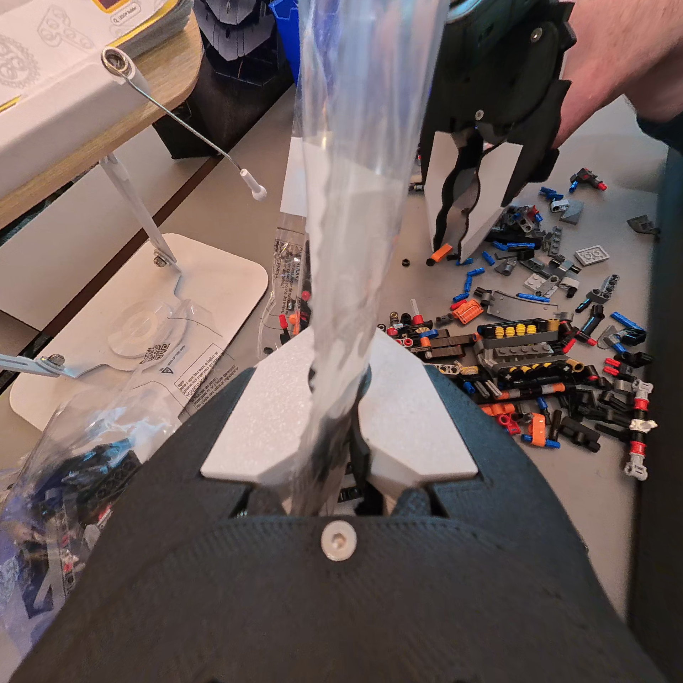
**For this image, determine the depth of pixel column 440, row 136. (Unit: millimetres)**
226

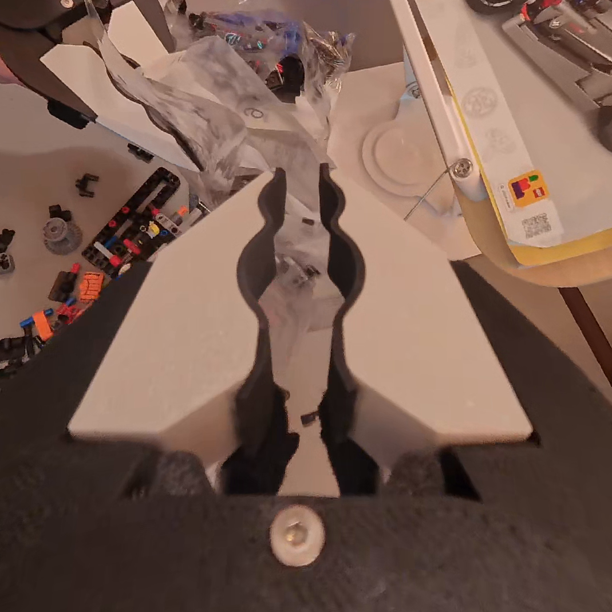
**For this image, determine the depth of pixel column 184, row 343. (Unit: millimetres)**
79

